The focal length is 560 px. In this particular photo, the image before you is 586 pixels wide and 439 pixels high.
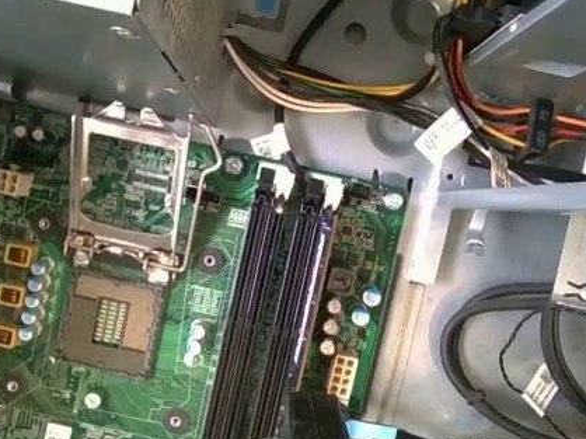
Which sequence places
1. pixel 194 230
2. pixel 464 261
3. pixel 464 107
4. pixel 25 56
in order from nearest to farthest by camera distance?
pixel 25 56 → pixel 464 107 → pixel 194 230 → pixel 464 261

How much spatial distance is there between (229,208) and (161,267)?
1.54 inches

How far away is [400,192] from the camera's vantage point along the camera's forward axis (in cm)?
25.0

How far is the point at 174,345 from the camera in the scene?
9.71 inches

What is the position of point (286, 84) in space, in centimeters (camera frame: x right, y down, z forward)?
(-0.3, -5.8, 24.0)

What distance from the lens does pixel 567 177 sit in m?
0.24

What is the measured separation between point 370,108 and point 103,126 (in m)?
0.11

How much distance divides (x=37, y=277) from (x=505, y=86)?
21.2cm

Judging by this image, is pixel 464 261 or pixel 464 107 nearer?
pixel 464 107

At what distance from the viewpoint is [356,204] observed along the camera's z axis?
249mm

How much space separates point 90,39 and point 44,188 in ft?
0.43

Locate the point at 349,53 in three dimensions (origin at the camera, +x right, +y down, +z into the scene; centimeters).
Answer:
(2.6, -7.5, 25.6)

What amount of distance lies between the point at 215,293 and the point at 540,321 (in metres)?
0.16

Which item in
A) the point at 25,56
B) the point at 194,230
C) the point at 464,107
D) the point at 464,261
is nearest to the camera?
the point at 25,56

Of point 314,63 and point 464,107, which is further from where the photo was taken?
point 314,63

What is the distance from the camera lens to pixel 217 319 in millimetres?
247

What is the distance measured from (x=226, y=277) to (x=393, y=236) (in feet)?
0.25

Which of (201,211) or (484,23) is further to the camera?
(201,211)

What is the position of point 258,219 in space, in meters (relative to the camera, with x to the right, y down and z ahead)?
(-0.015, 0.000, 0.241)

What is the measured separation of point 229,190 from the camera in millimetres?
246

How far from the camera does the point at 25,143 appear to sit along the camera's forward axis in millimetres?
240

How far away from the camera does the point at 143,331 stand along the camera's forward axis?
243mm

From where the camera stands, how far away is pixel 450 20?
0.19m
